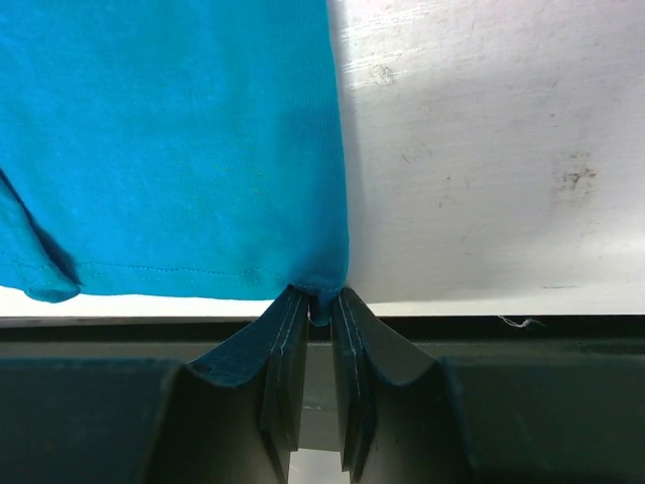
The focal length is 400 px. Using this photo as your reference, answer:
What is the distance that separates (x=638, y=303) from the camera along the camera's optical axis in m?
0.122

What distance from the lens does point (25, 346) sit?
0.827 feet

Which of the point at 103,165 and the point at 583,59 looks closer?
the point at 583,59

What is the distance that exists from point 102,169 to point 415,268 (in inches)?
4.19

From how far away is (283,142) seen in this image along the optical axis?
10.6 cm

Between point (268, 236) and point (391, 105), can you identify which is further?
point (268, 236)

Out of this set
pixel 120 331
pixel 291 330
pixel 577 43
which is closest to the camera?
pixel 577 43

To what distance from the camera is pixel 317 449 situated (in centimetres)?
27.2

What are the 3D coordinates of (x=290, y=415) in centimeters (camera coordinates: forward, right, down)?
(9.4, -0.7, 4.2)

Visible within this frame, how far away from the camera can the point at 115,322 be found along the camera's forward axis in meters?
0.207

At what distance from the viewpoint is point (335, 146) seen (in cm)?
10.3

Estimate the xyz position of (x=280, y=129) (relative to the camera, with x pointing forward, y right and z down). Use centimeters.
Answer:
(10.3, -1.0, -2.9)

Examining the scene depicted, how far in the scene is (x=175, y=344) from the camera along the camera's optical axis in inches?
8.09

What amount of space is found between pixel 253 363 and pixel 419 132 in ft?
0.218

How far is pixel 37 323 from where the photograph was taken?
0.740ft

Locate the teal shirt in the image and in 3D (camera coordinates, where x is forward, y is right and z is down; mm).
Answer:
(171,141), at (113, -42, -28)

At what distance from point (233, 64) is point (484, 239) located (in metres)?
0.084

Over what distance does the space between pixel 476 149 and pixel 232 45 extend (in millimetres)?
64
